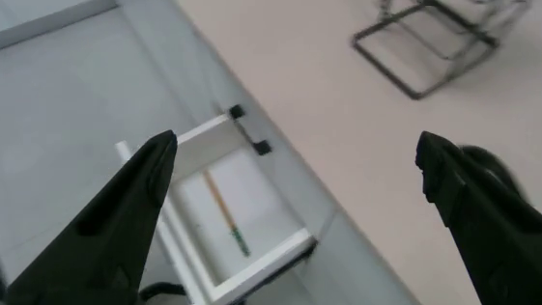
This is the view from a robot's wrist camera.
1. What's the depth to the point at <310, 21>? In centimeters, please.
Around 46.5 centimeters
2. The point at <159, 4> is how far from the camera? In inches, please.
Around 24.3 inches
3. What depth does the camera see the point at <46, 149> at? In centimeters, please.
Around 125.5 centimeters
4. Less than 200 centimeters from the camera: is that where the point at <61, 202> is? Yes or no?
Yes
